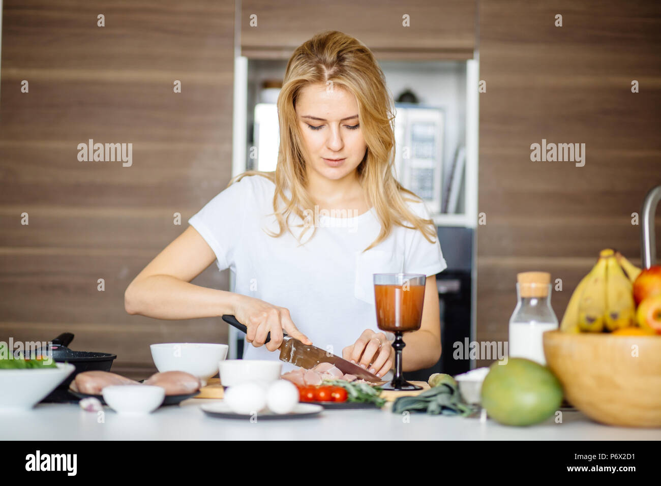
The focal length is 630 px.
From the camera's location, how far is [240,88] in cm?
275

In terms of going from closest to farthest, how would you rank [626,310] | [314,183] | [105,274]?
[626,310] < [314,183] < [105,274]

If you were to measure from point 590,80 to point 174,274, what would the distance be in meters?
2.03

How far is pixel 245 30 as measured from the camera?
273 cm

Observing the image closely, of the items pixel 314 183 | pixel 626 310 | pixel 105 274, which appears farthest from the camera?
pixel 105 274

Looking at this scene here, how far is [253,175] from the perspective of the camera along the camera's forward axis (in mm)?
1958

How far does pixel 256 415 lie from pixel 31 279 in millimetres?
2234

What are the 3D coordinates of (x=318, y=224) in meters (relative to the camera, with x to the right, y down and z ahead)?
(-0.04, -0.06, 1.89)

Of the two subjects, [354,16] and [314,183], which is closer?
[314,183]

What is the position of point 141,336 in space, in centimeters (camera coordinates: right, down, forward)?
(-81, 40, 271)

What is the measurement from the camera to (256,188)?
192 centimetres

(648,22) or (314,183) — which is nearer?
(314,183)

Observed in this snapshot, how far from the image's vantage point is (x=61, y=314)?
2721mm

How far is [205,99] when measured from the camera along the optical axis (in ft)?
8.98

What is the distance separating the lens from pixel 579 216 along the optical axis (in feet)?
9.00

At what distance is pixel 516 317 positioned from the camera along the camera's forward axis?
103 centimetres

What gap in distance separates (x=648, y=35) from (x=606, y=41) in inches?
7.1

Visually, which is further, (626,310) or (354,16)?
(354,16)

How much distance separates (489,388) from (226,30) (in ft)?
7.56

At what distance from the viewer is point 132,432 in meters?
0.75

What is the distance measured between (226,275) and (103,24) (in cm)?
121

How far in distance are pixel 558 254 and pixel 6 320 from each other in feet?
7.85

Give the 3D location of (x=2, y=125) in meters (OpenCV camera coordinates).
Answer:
(-1.42, -0.51, 2.74)
